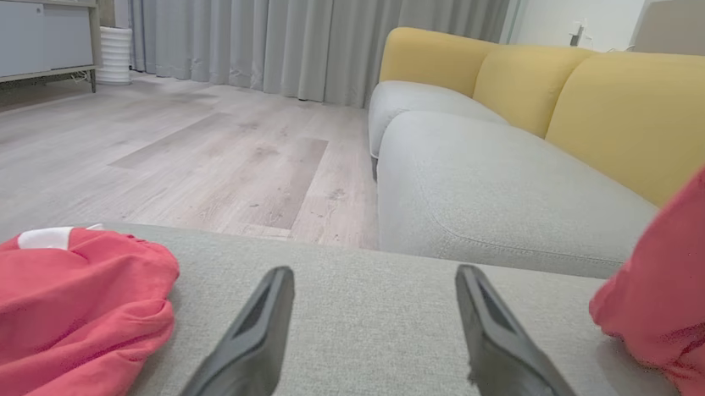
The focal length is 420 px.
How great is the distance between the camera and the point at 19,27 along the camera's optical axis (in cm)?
195.9

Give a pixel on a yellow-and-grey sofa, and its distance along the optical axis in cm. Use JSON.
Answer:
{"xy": [507, 193], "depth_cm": 70.9}

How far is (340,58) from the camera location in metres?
3.535

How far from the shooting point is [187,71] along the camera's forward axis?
3593mm

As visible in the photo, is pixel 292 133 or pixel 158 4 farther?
pixel 158 4

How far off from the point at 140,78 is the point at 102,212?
8.234ft

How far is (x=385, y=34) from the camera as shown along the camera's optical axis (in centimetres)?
347.0

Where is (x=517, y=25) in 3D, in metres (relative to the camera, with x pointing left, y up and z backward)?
(-1.194, 1.243, -3.083)

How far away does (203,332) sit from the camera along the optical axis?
263 millimetres

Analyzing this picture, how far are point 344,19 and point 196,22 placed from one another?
1.165m

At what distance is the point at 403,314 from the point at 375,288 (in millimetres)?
42

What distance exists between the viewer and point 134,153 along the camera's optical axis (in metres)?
1.690

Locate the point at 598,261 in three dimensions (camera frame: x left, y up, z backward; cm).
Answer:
(-36.1, -9.3, -58.3)

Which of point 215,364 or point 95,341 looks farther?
point 95,341

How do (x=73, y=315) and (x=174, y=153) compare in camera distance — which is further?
(x=174, y=153)

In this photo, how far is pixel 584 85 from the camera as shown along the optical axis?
1378 millimetres

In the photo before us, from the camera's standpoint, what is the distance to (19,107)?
205.7cm

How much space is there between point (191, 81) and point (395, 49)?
69.72 inches
